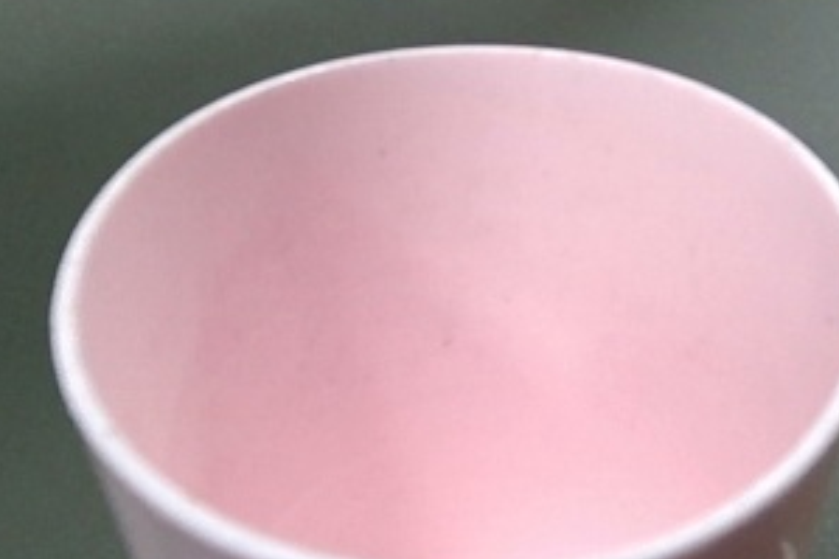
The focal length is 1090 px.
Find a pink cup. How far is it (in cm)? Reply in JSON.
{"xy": [461, 352], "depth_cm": 13.8}
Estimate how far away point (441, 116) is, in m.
0.123
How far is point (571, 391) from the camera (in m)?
0.141
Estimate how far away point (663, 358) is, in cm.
13.1
